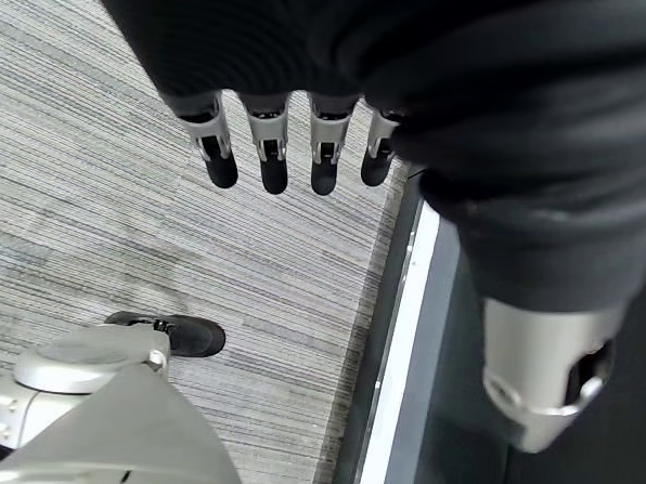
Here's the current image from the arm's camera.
In this image, the depth of pixel column 345, row 408 is roughly 69.3 cm.
Pixel column 120, row 223 sits 57.5 cm from the camera.
The distance from the camera to pixel column 231, row 439 is 59.0 cm.
